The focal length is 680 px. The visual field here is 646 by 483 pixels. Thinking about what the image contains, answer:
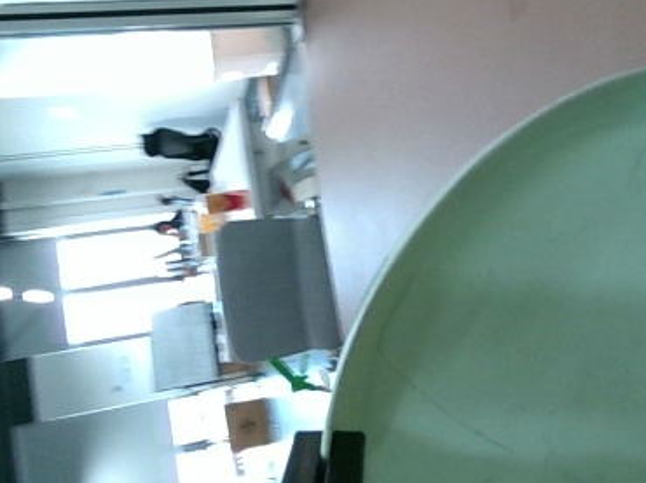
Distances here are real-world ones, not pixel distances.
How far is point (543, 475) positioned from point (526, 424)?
0.054 ft

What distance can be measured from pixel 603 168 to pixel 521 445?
79 millimetres

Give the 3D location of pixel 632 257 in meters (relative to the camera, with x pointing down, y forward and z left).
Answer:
(0.004, 0.171, -0.081)

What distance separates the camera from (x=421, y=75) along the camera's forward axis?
61.0 cm

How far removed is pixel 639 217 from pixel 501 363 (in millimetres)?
52

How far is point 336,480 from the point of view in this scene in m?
0.14

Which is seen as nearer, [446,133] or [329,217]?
[446,133]

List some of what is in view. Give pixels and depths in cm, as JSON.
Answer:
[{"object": "green plate", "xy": [645, 328], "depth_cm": 18.0}]

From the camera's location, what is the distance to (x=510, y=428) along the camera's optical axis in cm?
18.2

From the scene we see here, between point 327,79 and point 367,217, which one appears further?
point 327,79

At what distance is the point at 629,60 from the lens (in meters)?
0.34

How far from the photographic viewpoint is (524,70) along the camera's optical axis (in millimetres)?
441

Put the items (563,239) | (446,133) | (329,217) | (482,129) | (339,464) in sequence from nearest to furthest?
(339,464), (563,239), (482,129), (446,133), (329,217)

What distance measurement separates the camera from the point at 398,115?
27.01 inches

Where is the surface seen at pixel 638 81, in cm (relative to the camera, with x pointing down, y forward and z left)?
(-3.6, 14.6, -7.1)

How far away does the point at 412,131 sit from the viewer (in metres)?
0.65

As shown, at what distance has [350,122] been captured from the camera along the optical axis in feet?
2.82
